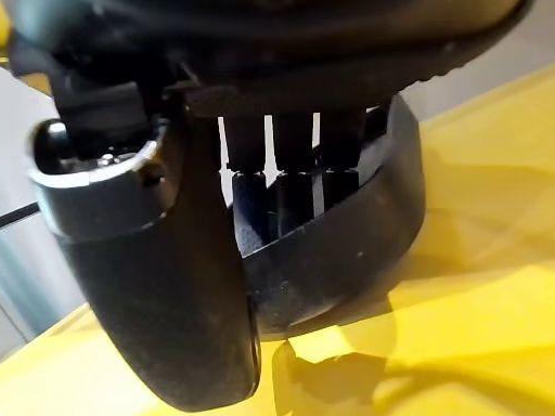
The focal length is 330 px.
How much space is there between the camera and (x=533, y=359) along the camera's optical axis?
0.11m

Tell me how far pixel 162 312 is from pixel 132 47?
54 mm

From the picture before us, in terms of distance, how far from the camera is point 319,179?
0.14 meters

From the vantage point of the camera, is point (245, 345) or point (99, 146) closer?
point (99, 146)

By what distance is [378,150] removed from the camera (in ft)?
0.43

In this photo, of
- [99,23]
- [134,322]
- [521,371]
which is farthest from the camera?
[521,371]

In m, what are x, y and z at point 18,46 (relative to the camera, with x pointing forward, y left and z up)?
(0.059, 0.050, 0.031)

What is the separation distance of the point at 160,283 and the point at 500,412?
4.01 inches

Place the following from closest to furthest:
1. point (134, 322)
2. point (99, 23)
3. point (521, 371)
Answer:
point (99, 23), point (134, 322), point (521, 371)

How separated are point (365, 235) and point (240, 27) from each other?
83 millimetres

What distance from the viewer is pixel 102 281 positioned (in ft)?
0.22

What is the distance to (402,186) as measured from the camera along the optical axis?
0.12 meters

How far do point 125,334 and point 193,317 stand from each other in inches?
0.64

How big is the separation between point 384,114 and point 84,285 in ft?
0.39

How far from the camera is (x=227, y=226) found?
79 millimetres

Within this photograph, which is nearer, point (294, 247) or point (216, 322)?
point (216, 322)

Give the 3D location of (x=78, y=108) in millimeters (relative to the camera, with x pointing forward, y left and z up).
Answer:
(59, 38, 19)

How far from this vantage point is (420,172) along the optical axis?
0.13 metres

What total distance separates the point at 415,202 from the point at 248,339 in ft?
0.26

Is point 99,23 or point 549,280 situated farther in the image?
point 549,280

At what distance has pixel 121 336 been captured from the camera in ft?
0.24

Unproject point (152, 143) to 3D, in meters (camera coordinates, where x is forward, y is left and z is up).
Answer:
(0.061, 0.024, 0.012)

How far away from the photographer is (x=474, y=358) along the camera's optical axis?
0.377 feet
